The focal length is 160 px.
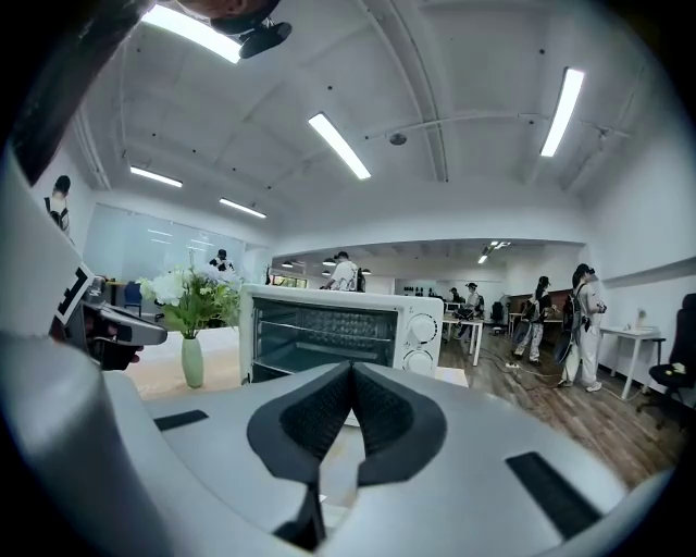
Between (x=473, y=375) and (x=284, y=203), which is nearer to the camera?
(x=473, y=375)

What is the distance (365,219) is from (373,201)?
0.457 meters

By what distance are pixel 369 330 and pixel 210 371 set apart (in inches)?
19.36

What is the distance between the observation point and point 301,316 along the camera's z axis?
1.049 ft

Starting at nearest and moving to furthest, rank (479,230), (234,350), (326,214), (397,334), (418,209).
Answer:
(397,334)
(234,350)
(479,230)
(418,209)
(326,214)

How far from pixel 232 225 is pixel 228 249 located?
772 mm

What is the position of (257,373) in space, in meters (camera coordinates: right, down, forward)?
(-0.216, 0.213, 0.315)

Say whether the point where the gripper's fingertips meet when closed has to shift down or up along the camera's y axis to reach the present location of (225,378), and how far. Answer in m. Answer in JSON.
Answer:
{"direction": "down", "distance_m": 0.225}

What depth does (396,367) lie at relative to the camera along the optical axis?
0.260 metres

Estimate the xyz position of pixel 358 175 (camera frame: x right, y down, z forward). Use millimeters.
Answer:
(106, -1736, 2461)

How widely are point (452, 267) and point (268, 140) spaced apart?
5340mm

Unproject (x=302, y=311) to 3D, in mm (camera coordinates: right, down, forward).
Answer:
(-99, 63, 319)

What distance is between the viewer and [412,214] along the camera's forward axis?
3263mm

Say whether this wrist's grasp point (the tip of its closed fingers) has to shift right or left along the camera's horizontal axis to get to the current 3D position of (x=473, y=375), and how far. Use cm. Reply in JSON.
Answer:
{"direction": "right", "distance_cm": 168.8}

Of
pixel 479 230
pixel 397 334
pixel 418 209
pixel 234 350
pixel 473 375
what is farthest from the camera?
pixel 418 209

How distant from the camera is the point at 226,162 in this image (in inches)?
116.65

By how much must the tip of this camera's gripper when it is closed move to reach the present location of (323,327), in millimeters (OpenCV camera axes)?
(-48, 40, 202)

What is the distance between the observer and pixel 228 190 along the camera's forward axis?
12.999 ft

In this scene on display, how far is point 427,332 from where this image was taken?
0.243 meters

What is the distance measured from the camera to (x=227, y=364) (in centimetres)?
42.9

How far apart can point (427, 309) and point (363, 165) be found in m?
2.685

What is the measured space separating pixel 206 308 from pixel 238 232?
18.711 ft

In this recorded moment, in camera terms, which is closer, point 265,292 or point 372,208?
point 265,292

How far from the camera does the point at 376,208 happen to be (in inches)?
143.10

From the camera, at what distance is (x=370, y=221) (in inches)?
146.49

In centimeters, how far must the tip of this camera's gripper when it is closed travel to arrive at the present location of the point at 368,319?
19.5

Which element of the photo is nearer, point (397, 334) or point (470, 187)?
point (397, 334)
